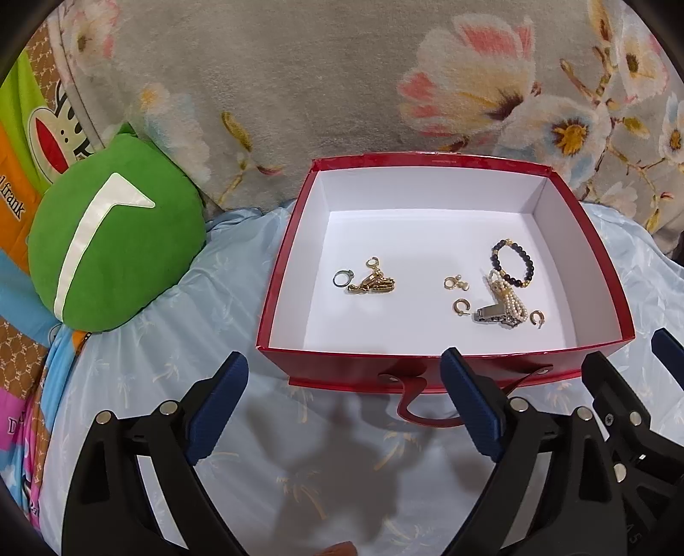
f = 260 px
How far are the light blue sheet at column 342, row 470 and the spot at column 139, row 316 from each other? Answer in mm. ~364 mm
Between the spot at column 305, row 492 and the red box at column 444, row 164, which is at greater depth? The red box at column 444, row 164, by depth.
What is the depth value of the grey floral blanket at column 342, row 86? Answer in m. 0.253 m.
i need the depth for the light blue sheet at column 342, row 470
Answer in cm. 17.8 cm.
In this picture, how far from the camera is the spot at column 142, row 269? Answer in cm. Roughly 31.2 cm.
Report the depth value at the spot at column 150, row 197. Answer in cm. The spot at column 150, row 197 sits about 30.9 cm away.
